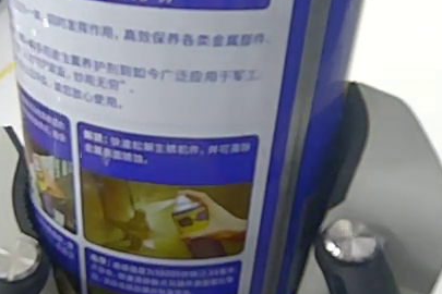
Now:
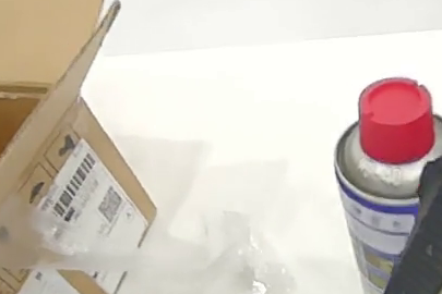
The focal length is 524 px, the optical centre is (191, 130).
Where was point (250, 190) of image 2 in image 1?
hidden
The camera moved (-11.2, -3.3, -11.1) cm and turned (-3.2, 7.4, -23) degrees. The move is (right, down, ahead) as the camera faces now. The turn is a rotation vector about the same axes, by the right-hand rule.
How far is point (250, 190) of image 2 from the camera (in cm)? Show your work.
Same point in image 1: hidden, so can't triangulate
Depth by eye: about 49.2 cm
